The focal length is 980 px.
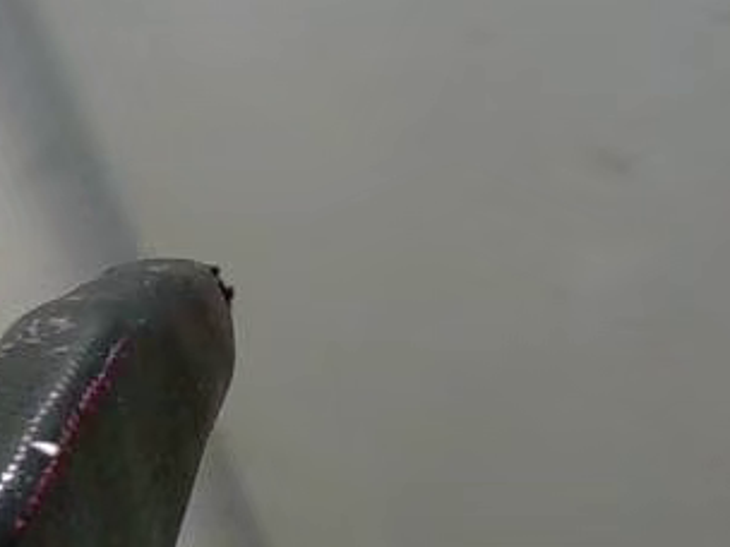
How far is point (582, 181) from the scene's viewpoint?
1.425 feet

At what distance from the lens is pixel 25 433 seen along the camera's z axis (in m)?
0.068

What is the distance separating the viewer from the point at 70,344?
0.254 feet

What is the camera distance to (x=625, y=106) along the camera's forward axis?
398 millimetres

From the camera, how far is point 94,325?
80mm

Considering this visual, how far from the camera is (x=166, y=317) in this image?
0.284ft

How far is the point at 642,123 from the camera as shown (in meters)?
0.399

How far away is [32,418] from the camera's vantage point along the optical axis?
6.9 cm
